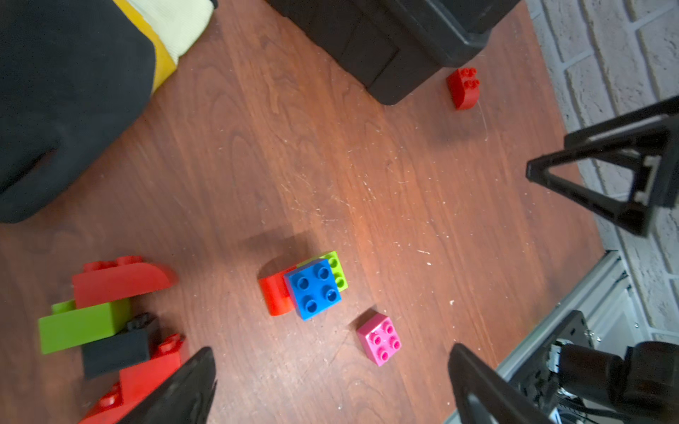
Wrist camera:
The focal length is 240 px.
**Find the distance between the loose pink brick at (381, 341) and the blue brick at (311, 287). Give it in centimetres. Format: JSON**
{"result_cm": 10.5}

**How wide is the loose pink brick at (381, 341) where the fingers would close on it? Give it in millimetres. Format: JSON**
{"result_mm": 39}

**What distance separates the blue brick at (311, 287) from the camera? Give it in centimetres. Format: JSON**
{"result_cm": 16.9}

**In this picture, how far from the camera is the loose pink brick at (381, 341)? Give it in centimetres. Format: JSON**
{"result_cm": 22.6}

